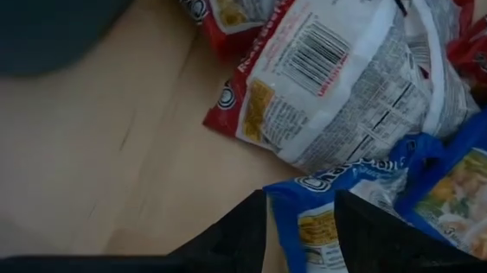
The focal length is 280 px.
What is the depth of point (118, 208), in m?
0.151
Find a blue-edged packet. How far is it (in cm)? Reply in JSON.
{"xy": [477, 203], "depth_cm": 15.7}
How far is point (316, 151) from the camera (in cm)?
15.2
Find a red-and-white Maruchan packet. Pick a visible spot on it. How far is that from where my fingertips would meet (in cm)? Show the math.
Where the fingertips would meet: pixel (305, 204), depth ≈ 11.0 cm
Red-and-white Maruchan packet: pixel (325, 96), depth ≈ 13.7 cm
Forward = object depth - fingertip depth = 13.7 - 11.0 = 2.7 cm
Right of the fingertips ≈ 1.3 cm
Down from the fingertips ≈ -4.8 cm
Distance = sqrt(forward^2 + right^2 + down^2) = sqrt(2.7^2 + 1.3^2 + (-4.8)^2) = 5.7 cm
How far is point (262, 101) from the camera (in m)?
0.151
